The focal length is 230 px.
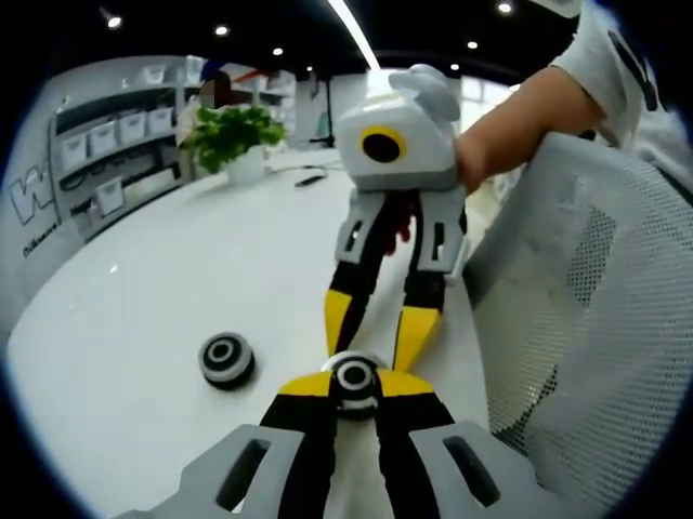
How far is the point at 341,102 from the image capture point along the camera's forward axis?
13.653ft

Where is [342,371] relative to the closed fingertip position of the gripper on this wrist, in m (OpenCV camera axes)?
(-0.009, 0.002, 0.007)

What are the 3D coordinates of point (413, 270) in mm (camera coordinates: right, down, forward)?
(36, 3, 132)

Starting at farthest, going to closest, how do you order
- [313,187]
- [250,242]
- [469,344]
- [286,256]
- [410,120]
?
[313,187] > [250,242] > [286,256] > [469,344] > [410,120]

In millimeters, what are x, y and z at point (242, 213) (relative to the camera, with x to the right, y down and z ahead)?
(-224, -108, 427)

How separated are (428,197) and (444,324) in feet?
0.34

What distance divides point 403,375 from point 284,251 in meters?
0.23

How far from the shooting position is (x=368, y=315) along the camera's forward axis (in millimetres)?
187

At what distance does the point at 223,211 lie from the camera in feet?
1.48

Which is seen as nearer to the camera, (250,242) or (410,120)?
(410,120)

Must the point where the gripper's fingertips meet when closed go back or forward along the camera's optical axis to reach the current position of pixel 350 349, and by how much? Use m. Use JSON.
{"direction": "forward", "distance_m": 0.044}

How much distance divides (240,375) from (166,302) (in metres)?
0.16

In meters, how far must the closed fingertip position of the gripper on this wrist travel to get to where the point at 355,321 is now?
0.04

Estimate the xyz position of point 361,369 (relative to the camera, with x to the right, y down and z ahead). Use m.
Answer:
(0.005, 0.060, 0.124)

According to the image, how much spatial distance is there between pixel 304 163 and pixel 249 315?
0.94 metres

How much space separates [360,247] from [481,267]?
0.15m

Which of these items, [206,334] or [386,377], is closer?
[386,377]

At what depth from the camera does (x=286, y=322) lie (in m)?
0.18

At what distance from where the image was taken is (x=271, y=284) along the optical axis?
224mm

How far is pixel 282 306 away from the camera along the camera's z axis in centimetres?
19.8

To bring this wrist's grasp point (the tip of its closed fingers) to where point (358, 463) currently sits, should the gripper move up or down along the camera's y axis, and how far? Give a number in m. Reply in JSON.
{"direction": "down", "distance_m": 0.047}

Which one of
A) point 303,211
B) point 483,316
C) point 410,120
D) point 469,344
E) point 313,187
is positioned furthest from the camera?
point 313,187

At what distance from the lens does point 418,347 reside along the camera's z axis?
117 mm

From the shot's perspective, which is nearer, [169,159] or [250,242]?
[250,242]

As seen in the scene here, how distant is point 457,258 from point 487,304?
12.1 cm

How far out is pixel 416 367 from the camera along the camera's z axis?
0.14m

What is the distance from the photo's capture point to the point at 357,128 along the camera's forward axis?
0.345ft
